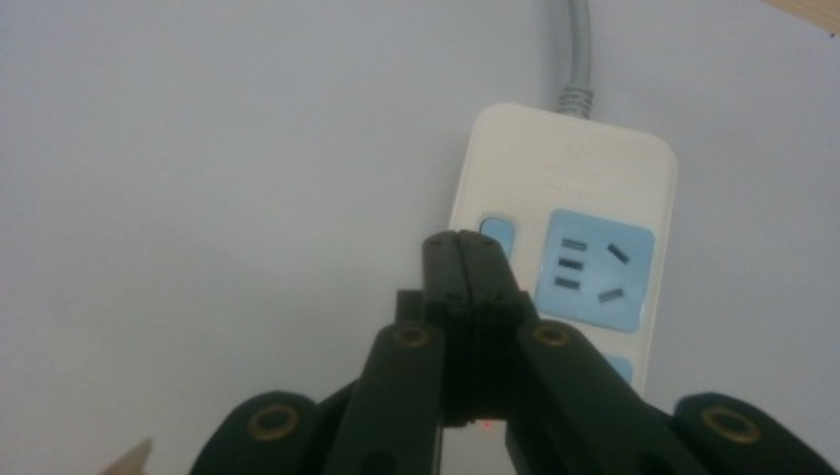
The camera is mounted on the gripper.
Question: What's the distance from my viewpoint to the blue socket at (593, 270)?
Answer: That's 5.4 in.

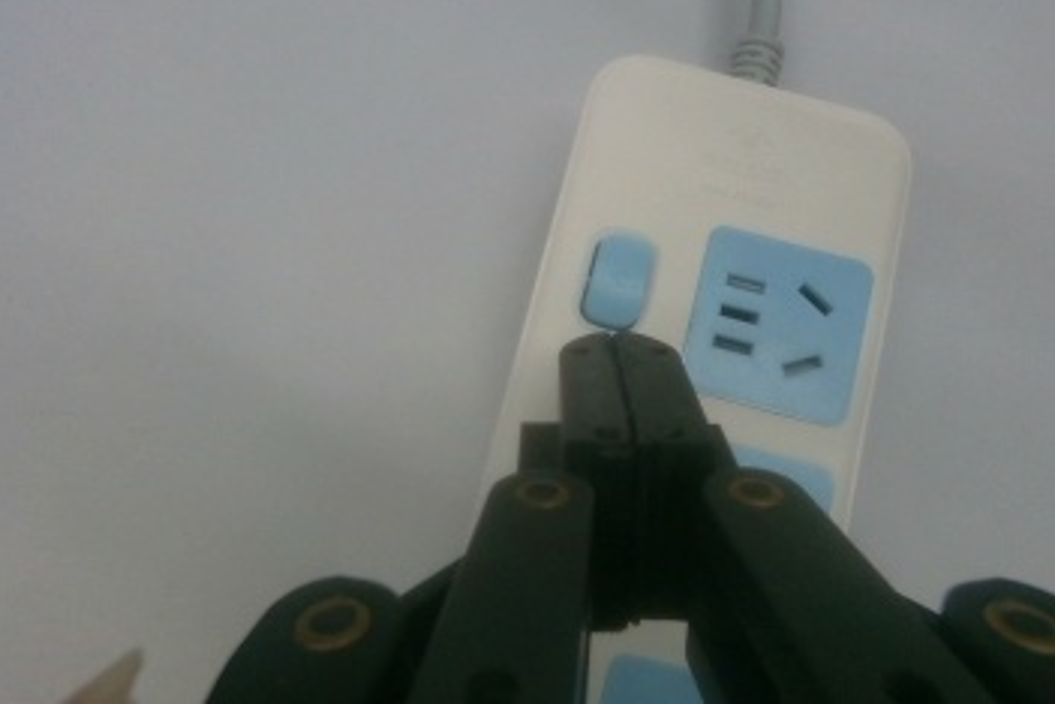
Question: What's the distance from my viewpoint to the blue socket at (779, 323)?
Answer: That's 5.1 in.

